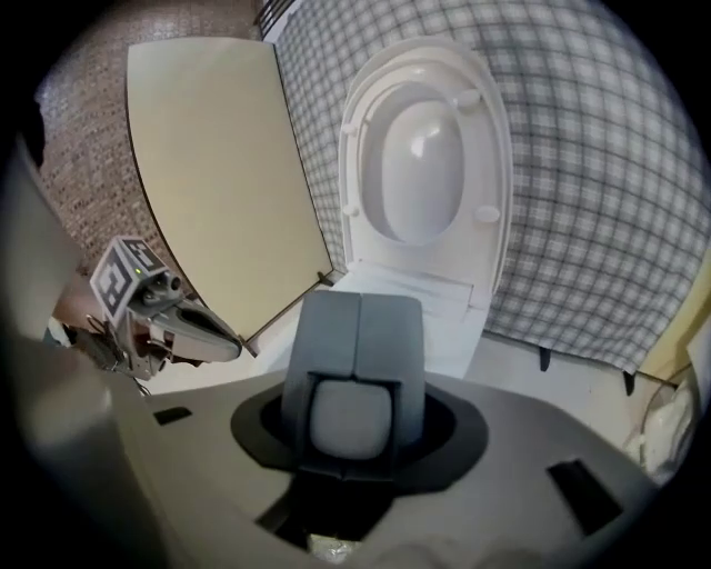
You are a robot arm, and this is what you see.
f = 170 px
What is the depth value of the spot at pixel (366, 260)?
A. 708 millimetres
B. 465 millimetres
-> B
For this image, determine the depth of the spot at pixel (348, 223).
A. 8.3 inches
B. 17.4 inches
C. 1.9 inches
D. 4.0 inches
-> B
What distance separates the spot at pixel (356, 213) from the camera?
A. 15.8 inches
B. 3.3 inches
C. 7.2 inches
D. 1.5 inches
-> A
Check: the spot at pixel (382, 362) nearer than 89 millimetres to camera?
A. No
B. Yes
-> B
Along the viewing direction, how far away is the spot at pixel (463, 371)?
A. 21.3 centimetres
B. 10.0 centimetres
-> A
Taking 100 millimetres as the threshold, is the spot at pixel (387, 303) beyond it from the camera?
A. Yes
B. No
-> B
